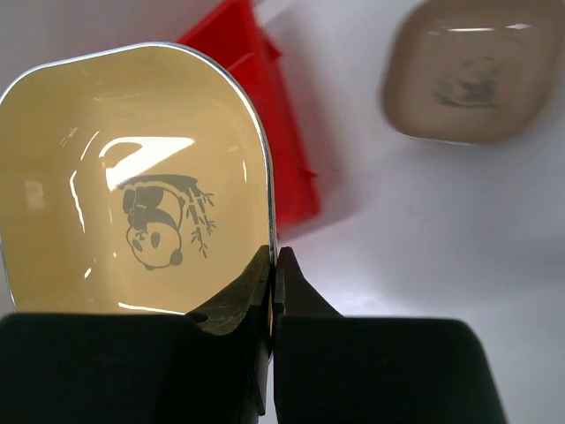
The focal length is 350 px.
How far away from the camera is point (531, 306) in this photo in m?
0.278

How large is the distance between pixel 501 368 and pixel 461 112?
0.227 m

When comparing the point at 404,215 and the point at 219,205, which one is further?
the point at 404,215

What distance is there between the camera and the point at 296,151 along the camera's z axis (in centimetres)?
38.2

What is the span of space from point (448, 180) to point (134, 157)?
0.272 m

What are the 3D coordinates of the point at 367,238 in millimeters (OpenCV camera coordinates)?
(80, 29, 358)

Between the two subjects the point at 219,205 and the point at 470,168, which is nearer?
the point at 219,205

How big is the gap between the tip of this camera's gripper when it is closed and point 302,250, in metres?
0.249

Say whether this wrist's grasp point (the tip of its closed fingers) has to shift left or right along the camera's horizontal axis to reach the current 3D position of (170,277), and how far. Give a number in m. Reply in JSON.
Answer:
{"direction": "left", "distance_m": 0.056}

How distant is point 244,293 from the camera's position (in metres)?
0.091

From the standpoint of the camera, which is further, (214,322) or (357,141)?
(357,141)

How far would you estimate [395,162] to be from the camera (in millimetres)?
353

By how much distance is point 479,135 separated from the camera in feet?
1.027

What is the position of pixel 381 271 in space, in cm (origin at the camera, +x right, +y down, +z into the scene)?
(9.1, 6.2, 34.5)

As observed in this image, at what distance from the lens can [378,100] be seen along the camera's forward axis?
1.219 ft

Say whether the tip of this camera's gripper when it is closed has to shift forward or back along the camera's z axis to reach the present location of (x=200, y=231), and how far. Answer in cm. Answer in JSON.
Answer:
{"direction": "forward", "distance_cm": 2.4}

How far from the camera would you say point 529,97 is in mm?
297

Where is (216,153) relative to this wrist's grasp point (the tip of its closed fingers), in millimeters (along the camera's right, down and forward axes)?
(-30, -46, 20)

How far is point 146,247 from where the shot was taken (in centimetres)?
18.1

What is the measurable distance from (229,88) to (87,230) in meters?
0.112

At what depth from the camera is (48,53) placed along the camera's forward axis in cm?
47.0

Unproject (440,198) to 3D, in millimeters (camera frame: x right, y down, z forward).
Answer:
(142, -11, 326)

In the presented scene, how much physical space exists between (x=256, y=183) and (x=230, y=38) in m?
0.358

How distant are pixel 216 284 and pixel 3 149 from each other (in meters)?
0.116

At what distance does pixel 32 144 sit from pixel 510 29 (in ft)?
1.246

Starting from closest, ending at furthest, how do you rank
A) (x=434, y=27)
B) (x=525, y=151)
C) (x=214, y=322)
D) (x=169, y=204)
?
(x=214, y=322), (x=169, y=204), (x=525, y=151), (x=434, y=27)

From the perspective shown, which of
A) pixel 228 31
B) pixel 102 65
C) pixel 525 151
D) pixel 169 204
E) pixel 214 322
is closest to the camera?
pixel 214 322
